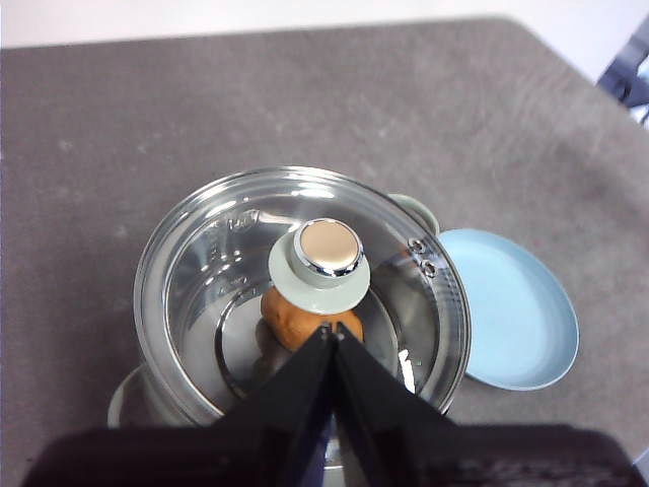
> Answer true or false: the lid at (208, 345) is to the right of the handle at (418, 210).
false
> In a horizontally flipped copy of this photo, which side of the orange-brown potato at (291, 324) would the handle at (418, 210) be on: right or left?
left
